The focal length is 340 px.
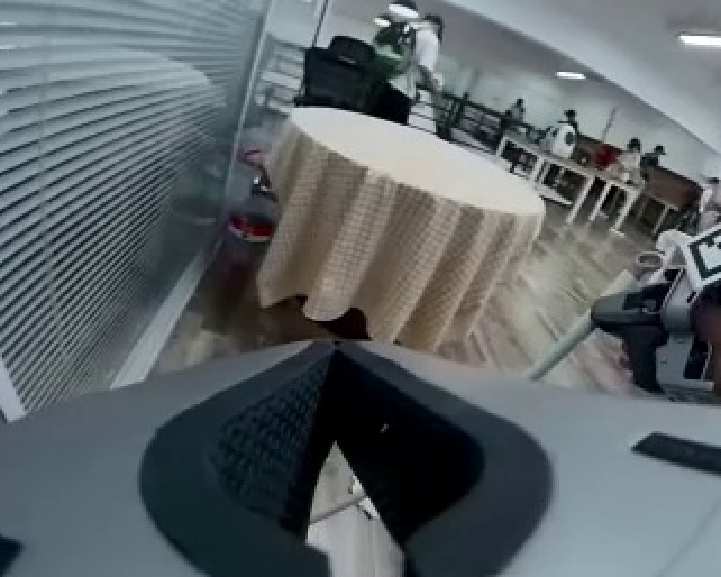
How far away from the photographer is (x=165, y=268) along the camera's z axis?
0.960 meters

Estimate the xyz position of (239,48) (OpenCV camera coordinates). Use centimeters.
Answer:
(-36.8, -70.5, 80.4)

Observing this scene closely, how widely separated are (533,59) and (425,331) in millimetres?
4887

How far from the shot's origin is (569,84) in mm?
4013

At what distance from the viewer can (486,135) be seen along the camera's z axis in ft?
14.901

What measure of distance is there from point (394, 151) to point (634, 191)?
17.234 ft

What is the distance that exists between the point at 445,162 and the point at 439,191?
36.7 cm

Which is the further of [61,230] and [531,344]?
[531,344]

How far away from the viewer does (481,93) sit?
430.2 cm

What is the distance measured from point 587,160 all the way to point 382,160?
17.141 feet

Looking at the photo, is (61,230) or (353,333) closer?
(61,230)

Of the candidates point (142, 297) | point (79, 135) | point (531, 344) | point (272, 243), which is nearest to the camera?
point (79, 135)

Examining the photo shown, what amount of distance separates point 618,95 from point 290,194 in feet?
18.475

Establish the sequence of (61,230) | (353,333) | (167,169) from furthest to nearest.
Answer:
(353,333), (167,169), (61,230)

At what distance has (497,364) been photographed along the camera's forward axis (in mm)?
1552

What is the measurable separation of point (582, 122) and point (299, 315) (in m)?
5.341

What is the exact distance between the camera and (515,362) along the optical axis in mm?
1591

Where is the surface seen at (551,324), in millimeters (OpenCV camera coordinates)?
(1111, 258, 1958)

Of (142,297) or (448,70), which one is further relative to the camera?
(448,70)

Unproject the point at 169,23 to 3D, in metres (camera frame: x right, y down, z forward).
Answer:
(-0.336, -0.438, 0.410)

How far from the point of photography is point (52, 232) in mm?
375

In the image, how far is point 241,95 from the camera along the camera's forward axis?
1039 millimetres

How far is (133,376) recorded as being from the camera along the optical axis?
0.896 meters
